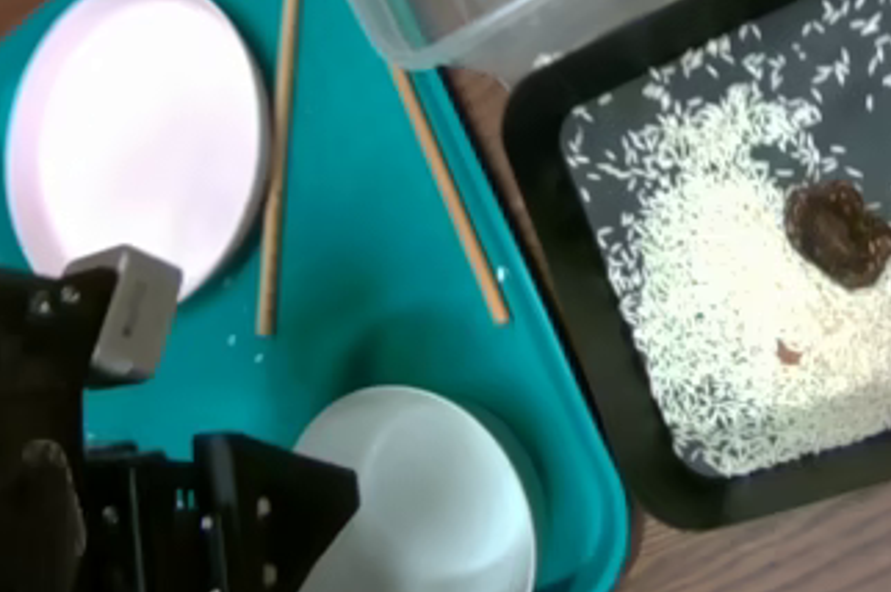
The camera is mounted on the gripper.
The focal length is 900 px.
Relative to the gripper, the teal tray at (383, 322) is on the left.
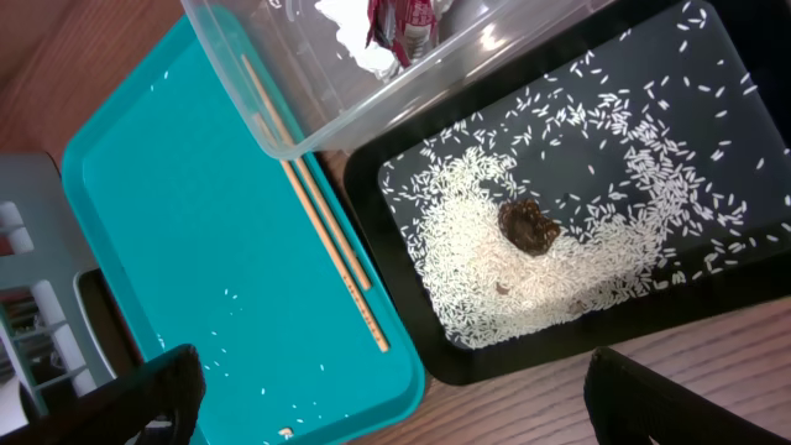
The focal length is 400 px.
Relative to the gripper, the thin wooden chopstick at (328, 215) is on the left.
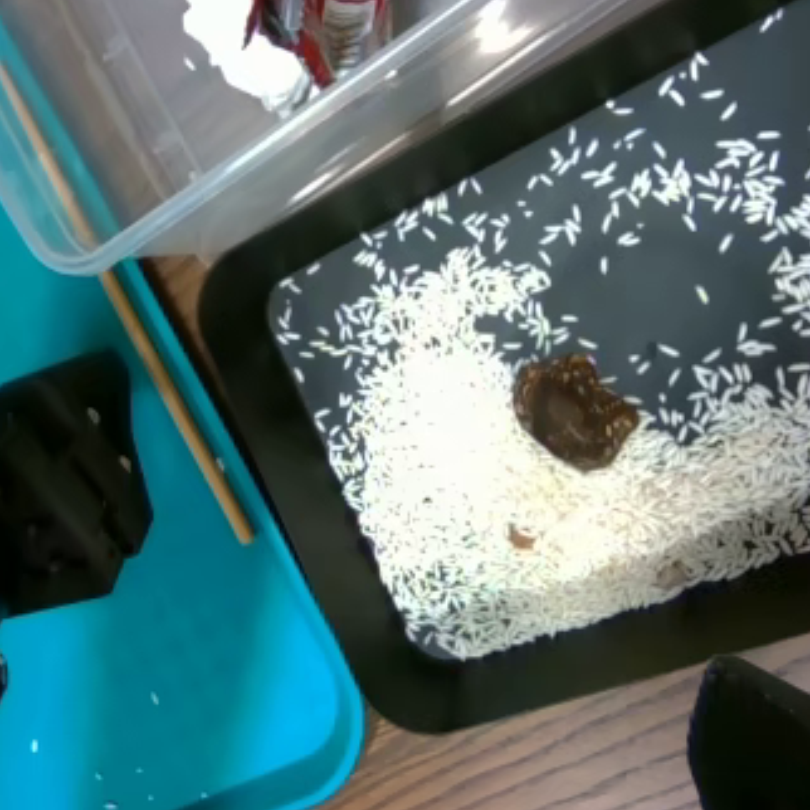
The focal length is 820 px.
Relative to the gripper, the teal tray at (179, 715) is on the left.
